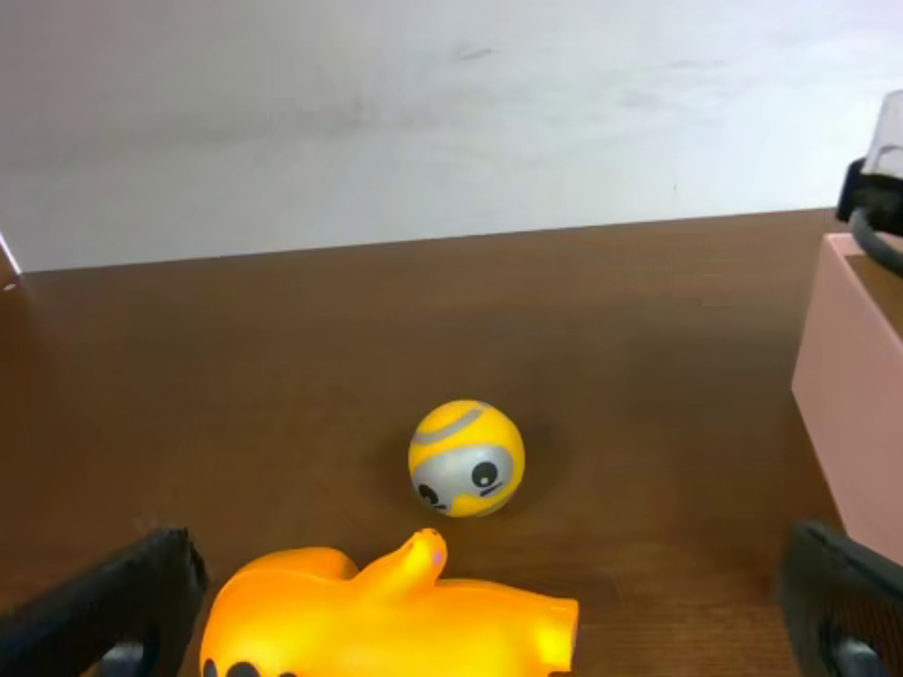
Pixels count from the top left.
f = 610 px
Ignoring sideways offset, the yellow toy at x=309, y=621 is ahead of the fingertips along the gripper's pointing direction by 8 cm.
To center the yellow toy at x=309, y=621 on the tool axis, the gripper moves 6 cm to the left and 11 cm down.
